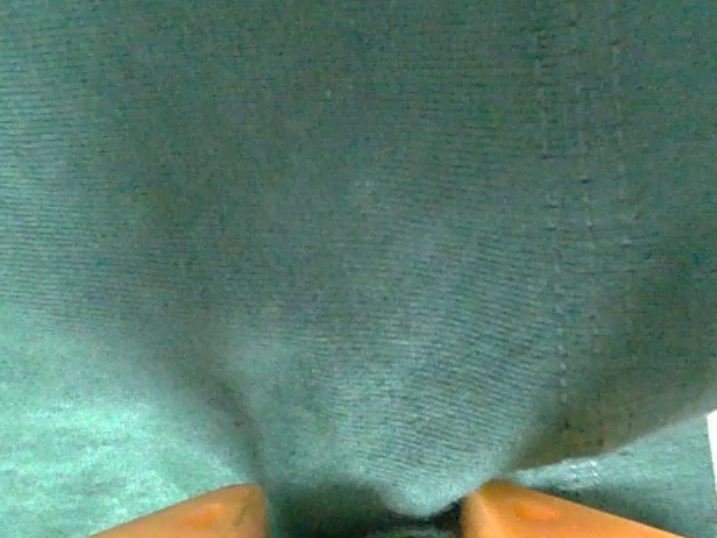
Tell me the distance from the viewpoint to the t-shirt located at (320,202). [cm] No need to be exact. 7
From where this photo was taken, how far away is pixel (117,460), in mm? 104
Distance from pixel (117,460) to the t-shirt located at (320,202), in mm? 61
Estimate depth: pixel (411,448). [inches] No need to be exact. 3
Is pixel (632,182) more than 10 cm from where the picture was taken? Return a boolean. false
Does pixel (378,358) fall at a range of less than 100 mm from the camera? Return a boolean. true
